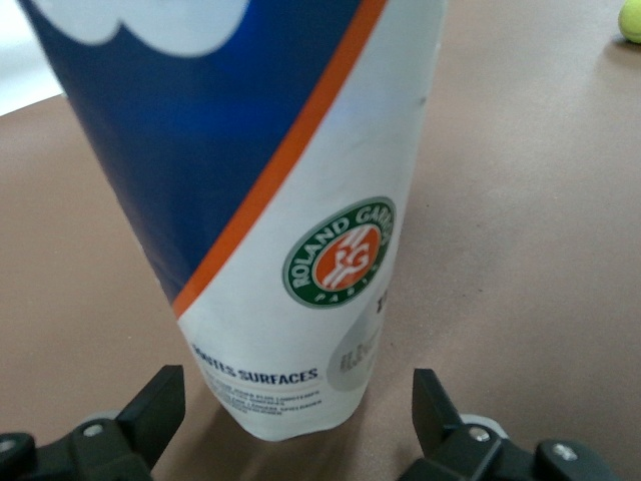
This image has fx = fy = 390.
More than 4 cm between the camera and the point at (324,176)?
Yes
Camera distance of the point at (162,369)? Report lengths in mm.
About 143 mm
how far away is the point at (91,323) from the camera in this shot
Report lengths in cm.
About 20.6 cm
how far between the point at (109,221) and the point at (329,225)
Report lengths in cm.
About 22.9 cm
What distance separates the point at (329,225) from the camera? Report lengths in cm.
About 8.0 cm
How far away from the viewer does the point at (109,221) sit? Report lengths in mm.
About 258 mm
